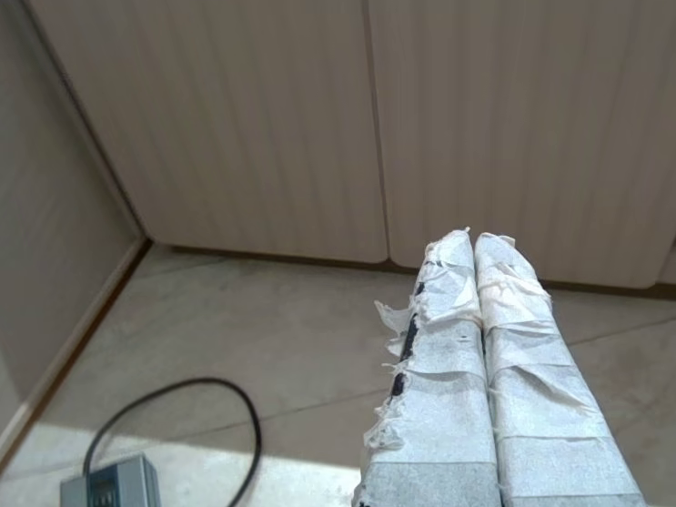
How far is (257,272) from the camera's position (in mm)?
1073

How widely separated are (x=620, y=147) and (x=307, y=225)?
0.478m

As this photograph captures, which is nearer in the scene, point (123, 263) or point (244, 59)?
point (244, 59)

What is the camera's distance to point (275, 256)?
1.098m

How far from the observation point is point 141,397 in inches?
36.02

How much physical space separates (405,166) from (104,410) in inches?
22.11

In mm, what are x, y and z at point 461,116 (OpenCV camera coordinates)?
(155, -172, 742)

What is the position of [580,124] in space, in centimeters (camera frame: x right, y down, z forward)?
(29.6, -15.9, 70.5)

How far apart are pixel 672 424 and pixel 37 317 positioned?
917mm

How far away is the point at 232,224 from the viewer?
3.289 feet

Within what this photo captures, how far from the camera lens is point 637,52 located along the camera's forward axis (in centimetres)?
62.3

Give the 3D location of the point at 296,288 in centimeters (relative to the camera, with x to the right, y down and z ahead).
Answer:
(-6.9, 6.1, 103.3)

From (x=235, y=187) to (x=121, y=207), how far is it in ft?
0.839

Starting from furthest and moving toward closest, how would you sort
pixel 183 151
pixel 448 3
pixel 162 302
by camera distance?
pixel 162 302
pixel 183 151
pixel 448 3

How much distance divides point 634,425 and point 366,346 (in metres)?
0.411

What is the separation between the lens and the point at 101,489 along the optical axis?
75.4cm

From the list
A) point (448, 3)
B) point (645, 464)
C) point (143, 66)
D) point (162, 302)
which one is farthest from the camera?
point (162, 302)

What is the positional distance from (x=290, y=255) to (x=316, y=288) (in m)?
0.095

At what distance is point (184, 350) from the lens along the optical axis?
0.971 metres

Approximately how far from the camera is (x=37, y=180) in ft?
2.969

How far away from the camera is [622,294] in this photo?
3.050 feet

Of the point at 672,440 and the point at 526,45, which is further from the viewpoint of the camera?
the point at 672,440

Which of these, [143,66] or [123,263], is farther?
[123,263]
